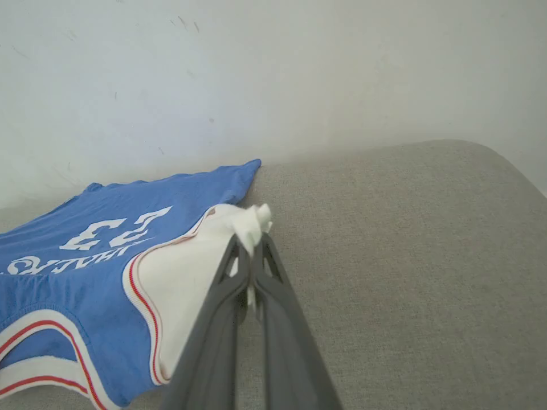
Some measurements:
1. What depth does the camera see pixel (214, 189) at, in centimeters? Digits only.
42.4
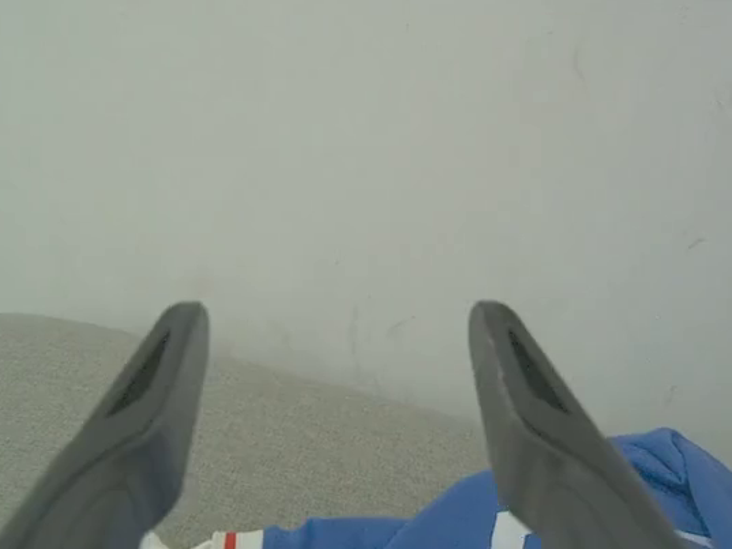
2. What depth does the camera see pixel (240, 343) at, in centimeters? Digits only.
59.4
